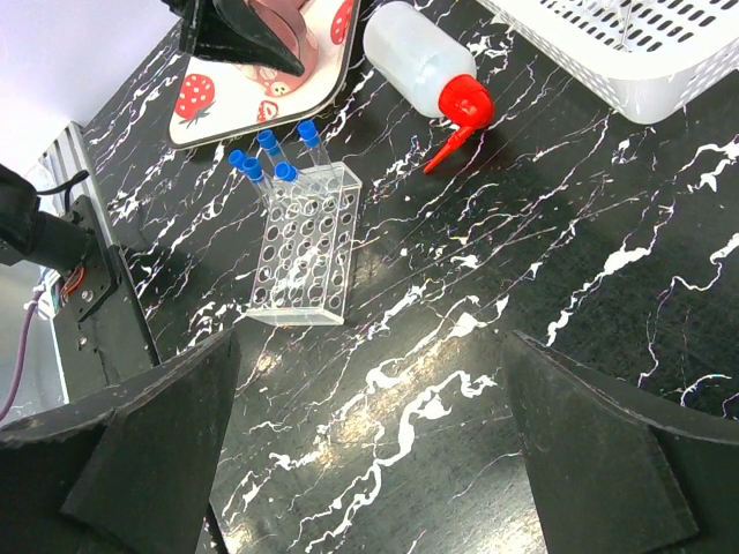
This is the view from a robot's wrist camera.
> Advance the TCP 440 mm along its approach direction: would it remain short of the red-capped translucent bottle at pixel x=432, y=69?
no
> depth from camera for the test-tube rack at pixel x=301, y=279
Answer in millimetres. Just the number.
400
> Is the closest approach of the TCP's axis to the red-capped translucent bottle at pixel x=432, y=69 within 40 mm?
no
